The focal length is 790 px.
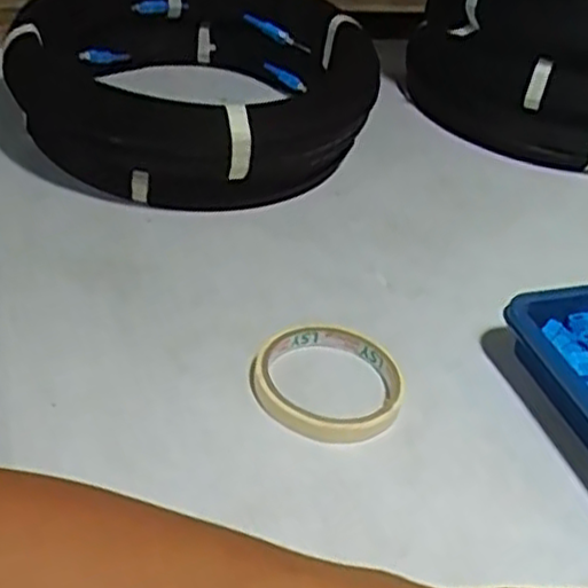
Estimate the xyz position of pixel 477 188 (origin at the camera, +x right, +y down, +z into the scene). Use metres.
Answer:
(0.152, -0.087, 0.673)

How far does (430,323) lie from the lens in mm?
544

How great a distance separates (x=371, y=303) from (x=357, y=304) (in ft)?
0.040

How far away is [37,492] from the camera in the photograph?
1.031 ft

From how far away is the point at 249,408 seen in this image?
0.449 metres

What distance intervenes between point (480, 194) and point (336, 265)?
17.2cm

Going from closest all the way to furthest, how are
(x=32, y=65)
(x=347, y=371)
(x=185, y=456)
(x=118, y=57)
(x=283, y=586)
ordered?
(x=283, y=586), (x=185, y=456), (x=347, y=371), (x=32, y=65), (x=118, y=57)

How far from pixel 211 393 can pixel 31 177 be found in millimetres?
260

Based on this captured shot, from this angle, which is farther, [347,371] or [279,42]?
[279,42]

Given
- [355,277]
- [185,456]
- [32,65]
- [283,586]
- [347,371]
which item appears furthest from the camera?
[32,65]

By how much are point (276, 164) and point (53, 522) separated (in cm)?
34.9

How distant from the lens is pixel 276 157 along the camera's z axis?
1.904ft

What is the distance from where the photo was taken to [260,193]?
0.602m

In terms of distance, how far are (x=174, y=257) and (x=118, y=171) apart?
0.092 metres

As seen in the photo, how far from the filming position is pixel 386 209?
2.101 ft

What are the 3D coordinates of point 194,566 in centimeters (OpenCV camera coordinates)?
(-3.7, 10.2, 28.9)

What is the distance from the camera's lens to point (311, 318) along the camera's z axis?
0.507 m

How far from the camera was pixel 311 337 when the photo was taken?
1.638ft

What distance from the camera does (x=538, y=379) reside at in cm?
50.0

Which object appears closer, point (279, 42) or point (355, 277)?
point (355, 277)

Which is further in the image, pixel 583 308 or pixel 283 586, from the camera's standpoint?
pixel 583 308

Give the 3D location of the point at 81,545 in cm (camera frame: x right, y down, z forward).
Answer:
(-8.0, 9.5, 29.1)

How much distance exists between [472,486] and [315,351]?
0.420 ft
